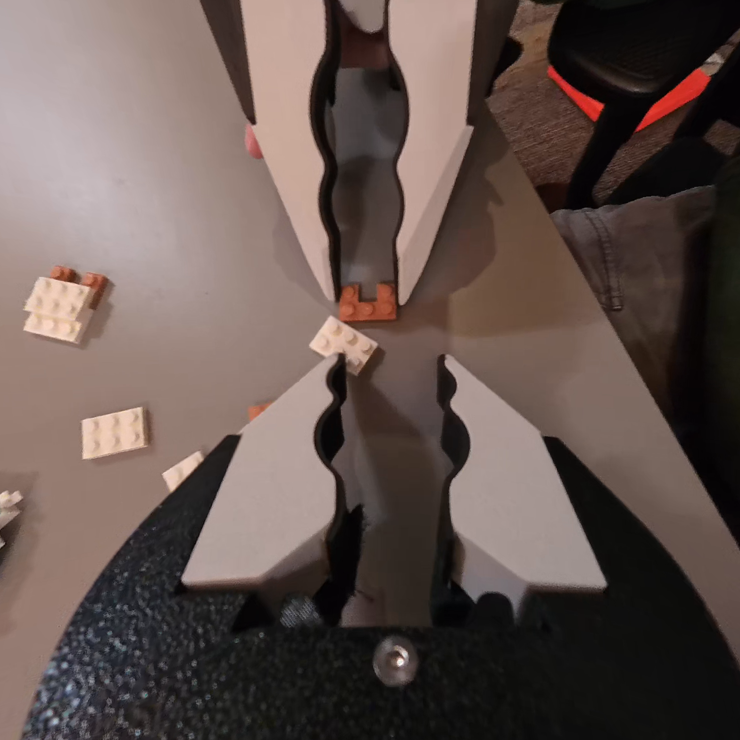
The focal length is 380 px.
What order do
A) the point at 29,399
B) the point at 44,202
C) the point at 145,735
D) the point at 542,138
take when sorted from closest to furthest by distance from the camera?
the point at 145,735 < the point at 29,399 < the point at 44,202 < the point at 542,138

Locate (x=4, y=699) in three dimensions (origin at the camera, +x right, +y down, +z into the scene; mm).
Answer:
(-128, 118, 134)

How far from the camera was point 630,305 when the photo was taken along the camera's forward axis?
24.4 cm

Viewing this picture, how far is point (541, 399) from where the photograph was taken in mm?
148

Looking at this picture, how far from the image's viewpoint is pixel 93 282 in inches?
7.01

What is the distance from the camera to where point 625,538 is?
6.5cm

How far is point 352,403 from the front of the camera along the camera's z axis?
155mm

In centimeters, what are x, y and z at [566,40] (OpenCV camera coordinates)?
(10.0, -16.4, 20.0)

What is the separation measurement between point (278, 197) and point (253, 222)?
0.02m

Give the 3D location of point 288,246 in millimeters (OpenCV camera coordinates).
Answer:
(-36, -54, 180)

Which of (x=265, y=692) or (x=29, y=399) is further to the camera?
(x=29, y=399)

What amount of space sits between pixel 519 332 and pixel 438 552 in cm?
9.4

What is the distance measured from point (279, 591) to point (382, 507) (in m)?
0.08

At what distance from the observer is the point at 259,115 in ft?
0.43

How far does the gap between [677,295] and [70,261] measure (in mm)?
342

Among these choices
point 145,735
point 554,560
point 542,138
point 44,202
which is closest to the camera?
point 145,735

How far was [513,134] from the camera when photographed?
1.03 meters

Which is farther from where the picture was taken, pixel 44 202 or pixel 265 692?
pixel 44 202

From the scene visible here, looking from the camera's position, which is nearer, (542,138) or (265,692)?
(265,692)

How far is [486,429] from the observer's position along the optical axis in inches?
3.67

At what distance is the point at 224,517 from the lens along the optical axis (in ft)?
0.24

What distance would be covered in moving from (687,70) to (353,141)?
0.16 meters

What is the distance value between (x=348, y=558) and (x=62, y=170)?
22.9cm
